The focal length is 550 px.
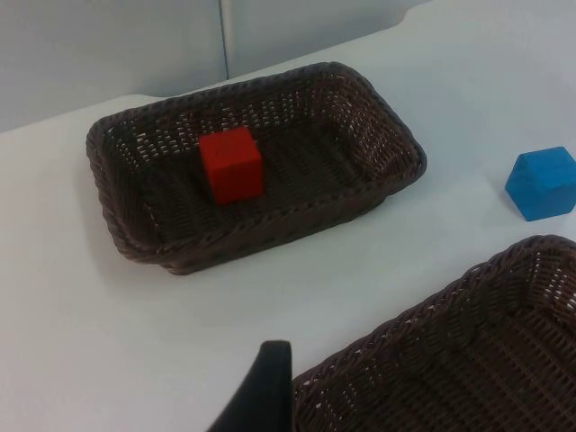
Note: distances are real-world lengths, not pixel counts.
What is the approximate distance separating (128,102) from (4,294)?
27.7cm

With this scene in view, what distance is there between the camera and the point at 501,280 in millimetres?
448

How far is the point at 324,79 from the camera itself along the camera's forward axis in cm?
60.3

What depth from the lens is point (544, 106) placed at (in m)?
0.67

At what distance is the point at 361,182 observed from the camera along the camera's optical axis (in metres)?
0.57

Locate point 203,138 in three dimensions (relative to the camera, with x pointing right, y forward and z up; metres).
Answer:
(-0.084, 0.529, 0.084)

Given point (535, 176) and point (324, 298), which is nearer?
point (324, 298)

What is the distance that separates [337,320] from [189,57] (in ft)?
1.28

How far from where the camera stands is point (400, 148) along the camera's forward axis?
0.54 meters

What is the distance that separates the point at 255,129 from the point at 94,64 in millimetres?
201

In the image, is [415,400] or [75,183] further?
[75,183]

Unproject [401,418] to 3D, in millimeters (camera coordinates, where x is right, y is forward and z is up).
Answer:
(83, 420, -146)

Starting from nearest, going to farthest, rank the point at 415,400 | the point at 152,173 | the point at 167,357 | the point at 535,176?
the point at 415,400 → the point at 167,357 → the point at 535,176 → the point at 152,173

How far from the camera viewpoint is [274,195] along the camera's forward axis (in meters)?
0.55

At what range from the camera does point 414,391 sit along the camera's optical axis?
434 millimetres

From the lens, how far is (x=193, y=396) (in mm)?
441

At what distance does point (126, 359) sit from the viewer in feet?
1.51

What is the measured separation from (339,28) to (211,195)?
35.8 centimetres

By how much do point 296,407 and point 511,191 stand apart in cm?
33.4

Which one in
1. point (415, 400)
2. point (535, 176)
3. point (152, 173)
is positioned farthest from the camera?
point (152, 173)

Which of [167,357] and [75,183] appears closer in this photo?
[167,357]

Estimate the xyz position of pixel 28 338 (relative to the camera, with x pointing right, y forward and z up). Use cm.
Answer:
(-22.3, 47.1, -9.5)

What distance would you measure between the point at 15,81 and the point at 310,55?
357mm
